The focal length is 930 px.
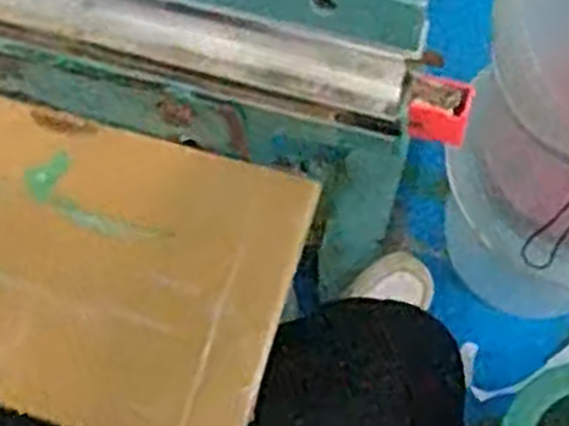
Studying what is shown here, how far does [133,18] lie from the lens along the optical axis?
0.470m

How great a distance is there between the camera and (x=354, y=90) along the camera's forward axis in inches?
18.18

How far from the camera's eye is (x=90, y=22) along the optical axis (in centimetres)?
47.7

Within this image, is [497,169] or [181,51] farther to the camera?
[497,169]

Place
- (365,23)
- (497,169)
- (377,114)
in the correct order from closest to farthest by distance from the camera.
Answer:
(365,23) → (377,114) → (497,169)

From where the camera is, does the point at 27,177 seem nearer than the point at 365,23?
No

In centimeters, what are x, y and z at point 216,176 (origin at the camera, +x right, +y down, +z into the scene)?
(-4.0, -2.3, 56.6)

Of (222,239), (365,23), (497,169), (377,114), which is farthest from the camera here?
(497,169)

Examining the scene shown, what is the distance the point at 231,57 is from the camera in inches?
18.46

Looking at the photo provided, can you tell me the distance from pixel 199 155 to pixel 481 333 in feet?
2.139

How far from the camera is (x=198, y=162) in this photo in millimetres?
570

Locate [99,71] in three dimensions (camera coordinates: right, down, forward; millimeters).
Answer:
(-101, -78, 515)

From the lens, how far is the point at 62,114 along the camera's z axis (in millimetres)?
584

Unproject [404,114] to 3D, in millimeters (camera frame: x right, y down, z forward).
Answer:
(61, -50, 465)

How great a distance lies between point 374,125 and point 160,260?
0.161m

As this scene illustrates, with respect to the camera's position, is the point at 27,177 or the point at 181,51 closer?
the point at 181,51

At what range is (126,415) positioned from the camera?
0.534 metres

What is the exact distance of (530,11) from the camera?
27.28 inches

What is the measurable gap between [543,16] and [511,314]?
50.4cm

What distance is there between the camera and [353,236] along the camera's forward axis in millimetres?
1167

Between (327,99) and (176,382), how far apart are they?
0.185 metres

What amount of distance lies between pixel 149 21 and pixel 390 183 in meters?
0.712

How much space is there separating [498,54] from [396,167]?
17.30 inches
